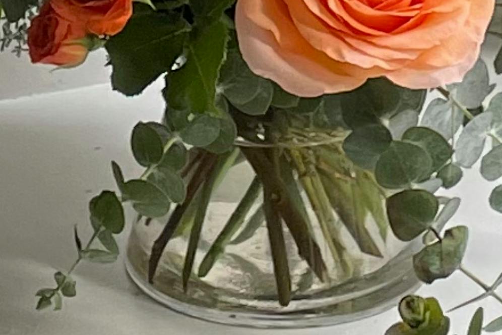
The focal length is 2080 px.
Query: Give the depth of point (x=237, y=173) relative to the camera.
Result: 96.1 cm
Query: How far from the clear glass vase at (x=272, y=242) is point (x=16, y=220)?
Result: 17.0 cm
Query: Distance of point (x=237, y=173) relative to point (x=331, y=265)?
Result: 6.2 cm
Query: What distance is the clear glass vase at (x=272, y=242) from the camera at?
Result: 95.2 cm
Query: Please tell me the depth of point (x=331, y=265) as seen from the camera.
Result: 96.9 cm
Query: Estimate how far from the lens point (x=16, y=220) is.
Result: 106.0 cm
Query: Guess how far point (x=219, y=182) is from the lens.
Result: 96.1 cm
